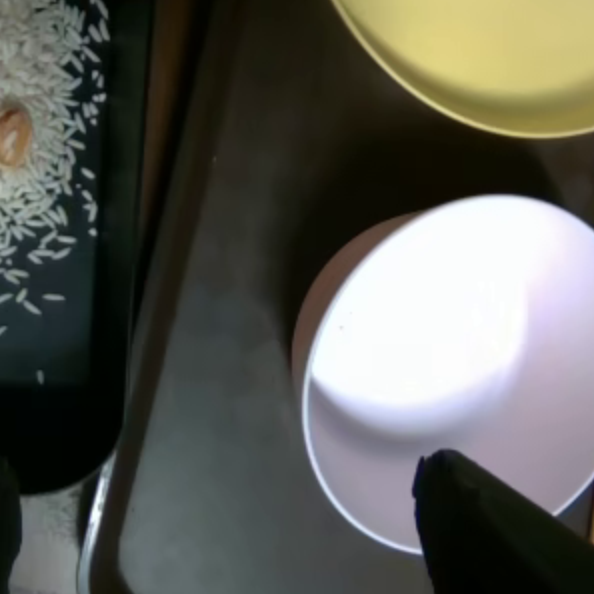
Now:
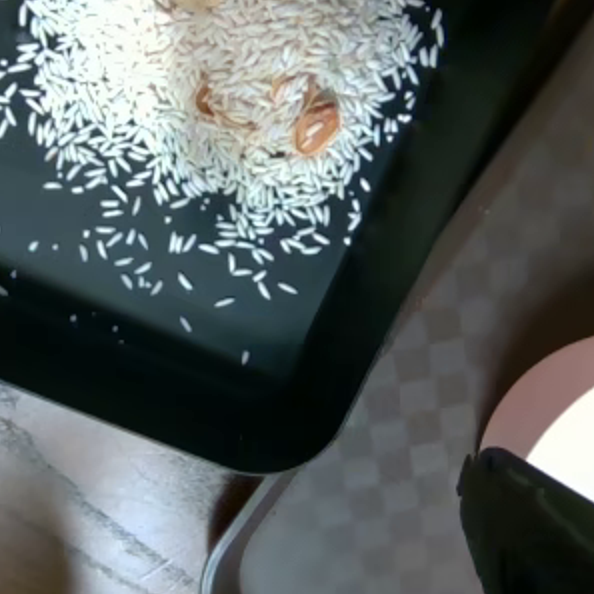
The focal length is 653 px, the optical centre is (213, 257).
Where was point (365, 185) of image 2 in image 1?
[88, 173]
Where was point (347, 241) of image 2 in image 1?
[92, 232]
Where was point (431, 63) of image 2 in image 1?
[104, 37]
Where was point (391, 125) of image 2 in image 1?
[89, 108]
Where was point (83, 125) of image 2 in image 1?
out of view
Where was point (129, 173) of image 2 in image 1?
out of view
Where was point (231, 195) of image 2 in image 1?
out of view
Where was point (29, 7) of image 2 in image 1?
out of view
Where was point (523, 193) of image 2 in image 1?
[241, 129]
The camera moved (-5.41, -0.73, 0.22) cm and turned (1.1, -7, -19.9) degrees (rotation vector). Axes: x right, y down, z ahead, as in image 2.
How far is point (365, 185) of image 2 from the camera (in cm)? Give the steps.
Same point in image 1: (88, 173)
Lens distortion: small
Corrected for the turn = (88, 173) rotated by (-1.1, 7, 19.9) degrees = (201, 163)
Parallax in x = 201 − 365 = -164 px
Pixels from centre = 201 − 213 = -12 px
Depth = (focal length × move right − pixels from centre × move ahead) ÷ parallax = (653 × (-5.41) − (-12) × 0.22) ÷ (-164) = (-3532.73 − (-2.64)) ÷ (-164) = -3530.09 ÷ (-164) = 21.5 cm
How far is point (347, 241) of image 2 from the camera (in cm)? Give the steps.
Same point in image 1: (92, 232)
Lens distortion: small
Corrected for the turn = (92, 232) rotated by (-1.1, 7, 19.9) degrees = (185, 219)
Parallax in x = 185 − 347 = -162 px
Pixels from centre = 185 − 213 = -28 px
Depth = (focal length × move right − pixels from centre × move ahead) ÷ parallax = (653 × (-5.41) − (-28) × 0.22) ÷ (-162) = (-3532.73 − (-6.16)) ÷ (-162) = -3526.57 ÷ (-162) = 21.8 cm
